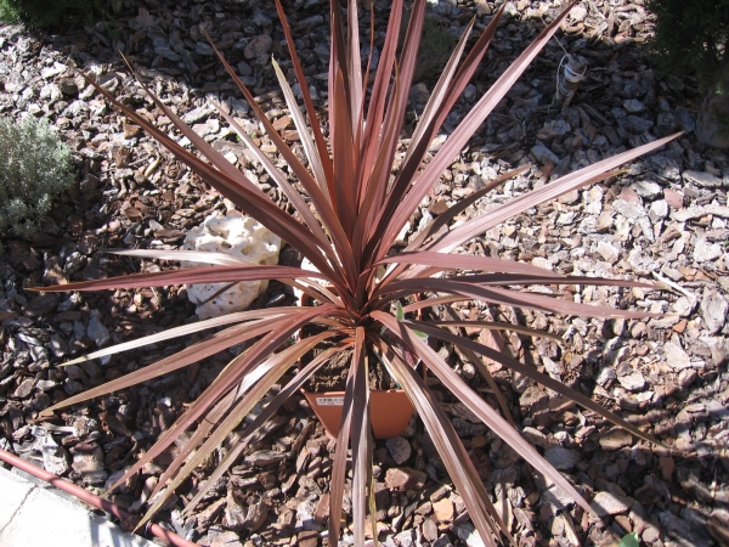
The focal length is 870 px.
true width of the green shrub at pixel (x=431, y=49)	0.5 feet
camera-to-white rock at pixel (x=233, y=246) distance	5.8 feet
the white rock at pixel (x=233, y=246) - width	0.6 feet
